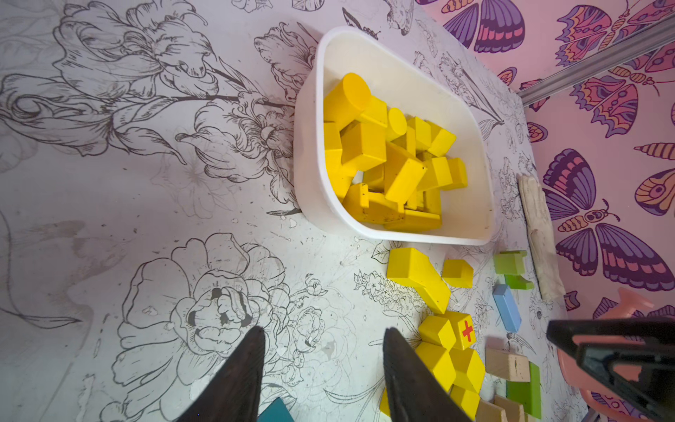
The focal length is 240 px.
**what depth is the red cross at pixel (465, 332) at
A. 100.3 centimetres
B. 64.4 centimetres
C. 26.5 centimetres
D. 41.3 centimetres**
C

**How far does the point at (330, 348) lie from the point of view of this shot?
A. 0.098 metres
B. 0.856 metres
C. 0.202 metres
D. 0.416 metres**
C

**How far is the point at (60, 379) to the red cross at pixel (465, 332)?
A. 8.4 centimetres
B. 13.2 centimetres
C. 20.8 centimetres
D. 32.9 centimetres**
D

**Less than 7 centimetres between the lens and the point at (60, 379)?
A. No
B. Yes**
A

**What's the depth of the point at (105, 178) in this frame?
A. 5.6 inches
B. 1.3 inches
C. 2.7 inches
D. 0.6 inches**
A

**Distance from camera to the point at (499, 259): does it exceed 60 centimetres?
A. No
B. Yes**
A

